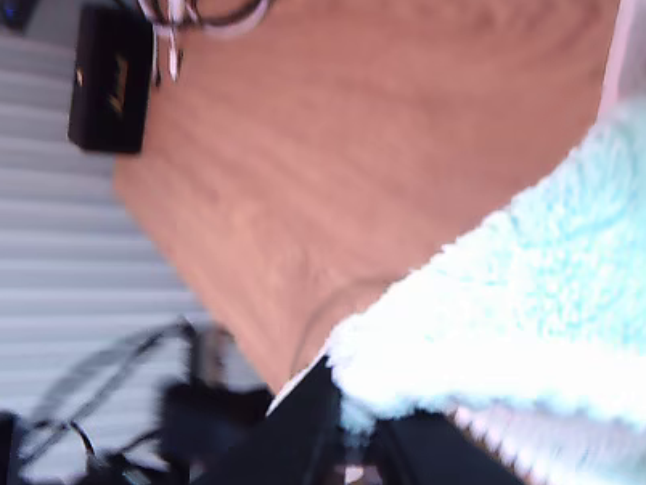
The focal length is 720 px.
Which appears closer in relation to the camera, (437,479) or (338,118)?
(437,479)

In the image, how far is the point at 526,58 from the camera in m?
0.33

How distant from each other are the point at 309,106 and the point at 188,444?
0.27 metres

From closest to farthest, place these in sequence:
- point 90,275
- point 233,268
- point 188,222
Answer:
point 233,268 → point 188,222 → point 90,275

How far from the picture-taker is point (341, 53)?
0.47 metres

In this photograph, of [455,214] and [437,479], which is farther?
[455,214]

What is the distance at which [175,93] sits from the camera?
2.442 ft

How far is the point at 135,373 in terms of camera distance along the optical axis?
3.382ft

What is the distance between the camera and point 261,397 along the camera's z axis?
0.33 meters

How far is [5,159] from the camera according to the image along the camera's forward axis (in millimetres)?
869

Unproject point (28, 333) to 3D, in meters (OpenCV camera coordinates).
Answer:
(-0.372, 0.114, 0.937)

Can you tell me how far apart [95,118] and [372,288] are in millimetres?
498

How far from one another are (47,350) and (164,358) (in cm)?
16.2

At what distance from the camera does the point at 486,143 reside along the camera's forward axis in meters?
0.35

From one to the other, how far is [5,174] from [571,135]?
746 mm

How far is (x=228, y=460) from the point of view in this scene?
92mm

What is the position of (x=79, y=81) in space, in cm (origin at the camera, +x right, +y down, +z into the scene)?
(-26.9, -17.9, 80.7)

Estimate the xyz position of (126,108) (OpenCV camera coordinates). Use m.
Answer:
(-0.220, -0.150, 0.816)

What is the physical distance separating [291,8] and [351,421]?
469 millimetres

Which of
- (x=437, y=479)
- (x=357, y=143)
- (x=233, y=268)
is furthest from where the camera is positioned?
(x=233, y=268)

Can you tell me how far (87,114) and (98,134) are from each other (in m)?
0.02

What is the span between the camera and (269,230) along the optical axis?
0.55 meters

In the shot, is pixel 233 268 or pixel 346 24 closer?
pixel 346 24
